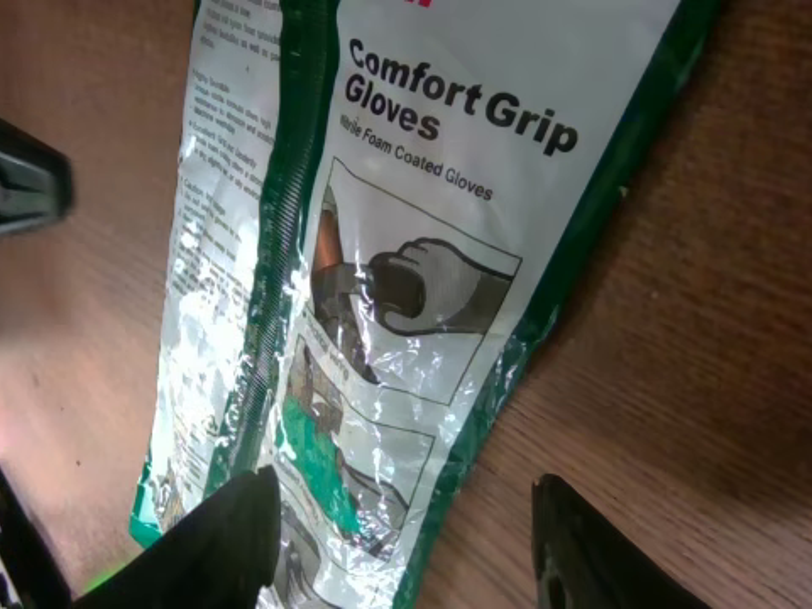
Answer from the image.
The distance from the fingertips to the packet is 3 inches.
